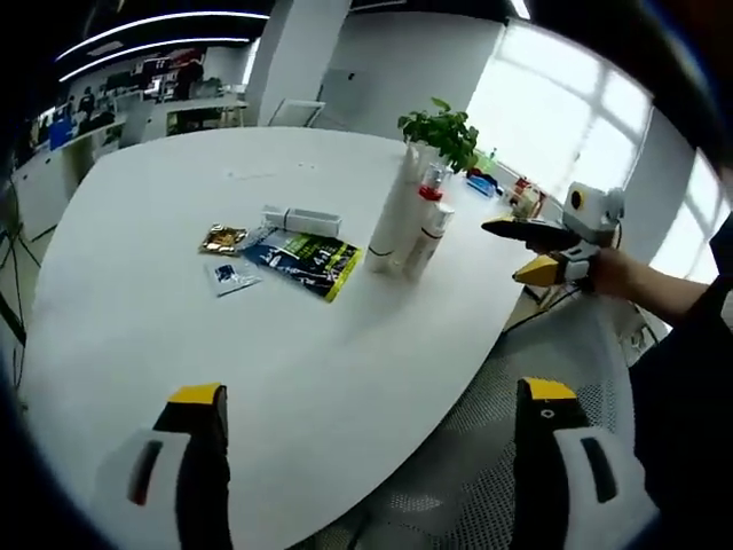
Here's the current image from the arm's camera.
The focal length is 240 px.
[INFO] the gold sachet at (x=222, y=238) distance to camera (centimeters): 30.0
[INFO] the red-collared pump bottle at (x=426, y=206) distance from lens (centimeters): 31.6
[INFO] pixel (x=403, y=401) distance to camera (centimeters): 21.8
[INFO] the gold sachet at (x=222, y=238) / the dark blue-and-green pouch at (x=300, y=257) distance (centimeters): 12.3
